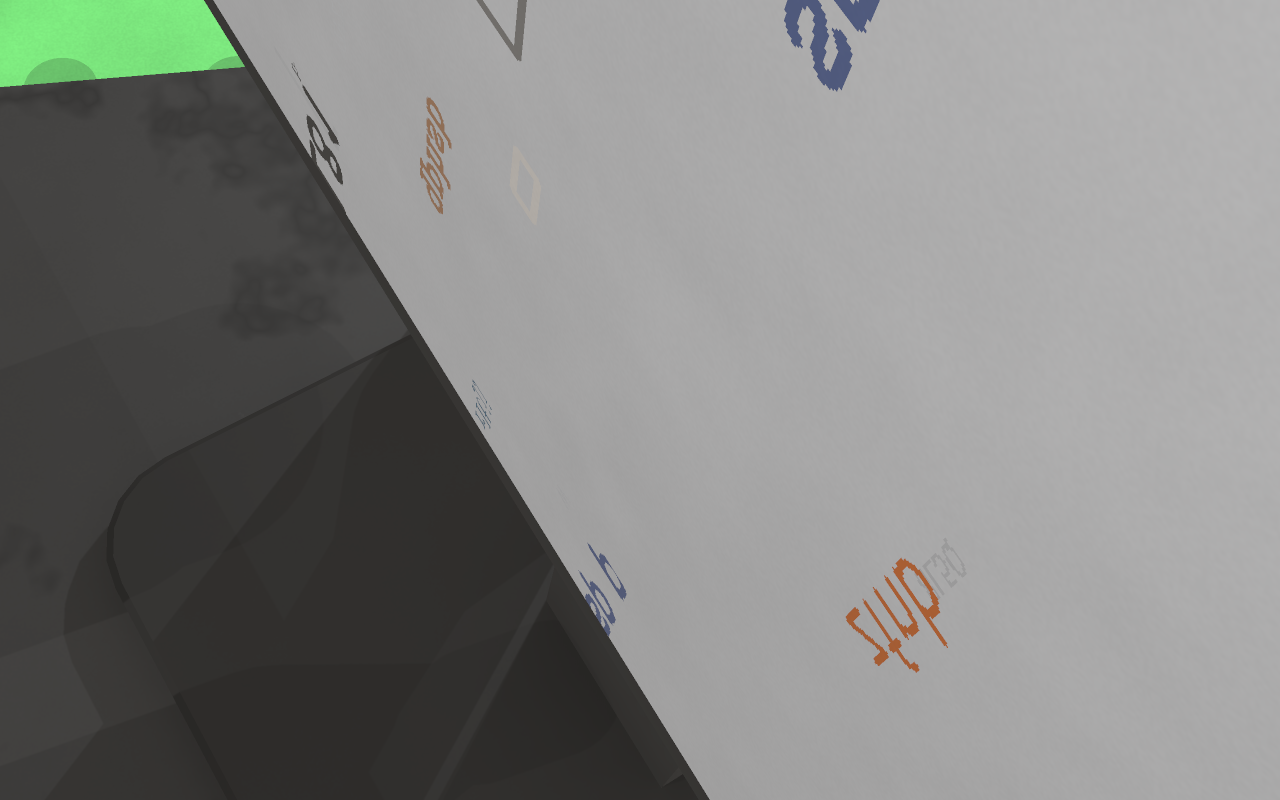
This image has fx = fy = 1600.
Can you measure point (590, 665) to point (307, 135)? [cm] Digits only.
14.7

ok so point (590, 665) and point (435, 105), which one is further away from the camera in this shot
point (590, 665)

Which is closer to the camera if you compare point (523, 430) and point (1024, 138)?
point (1024, 138)

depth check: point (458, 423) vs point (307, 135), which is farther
point (458, 423)

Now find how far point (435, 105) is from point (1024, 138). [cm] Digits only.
14.6

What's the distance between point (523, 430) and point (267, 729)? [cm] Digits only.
13.4

